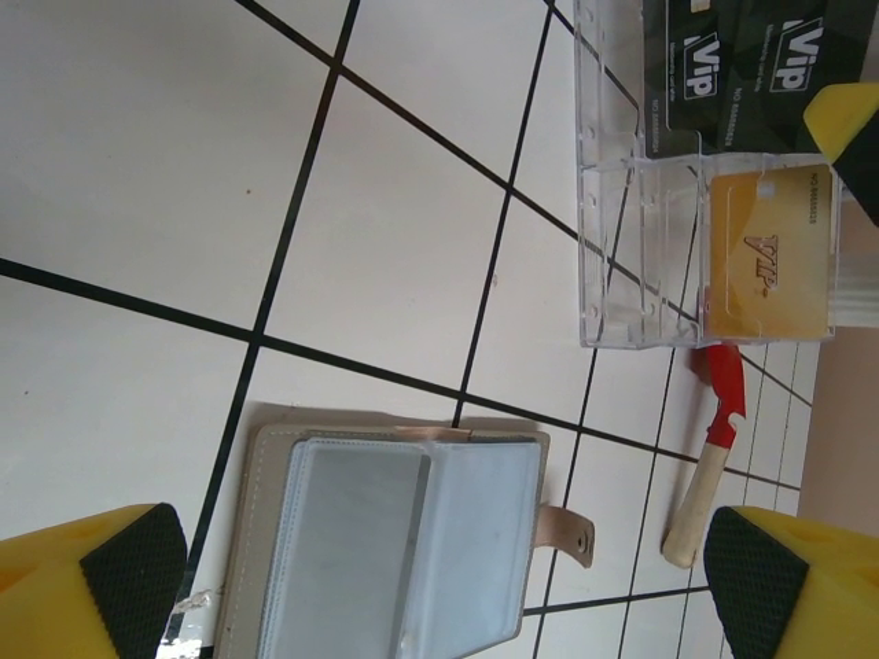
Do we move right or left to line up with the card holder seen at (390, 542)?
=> left
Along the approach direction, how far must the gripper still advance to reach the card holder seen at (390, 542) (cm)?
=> 8
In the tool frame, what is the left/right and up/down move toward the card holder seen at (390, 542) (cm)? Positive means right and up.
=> -2, -9
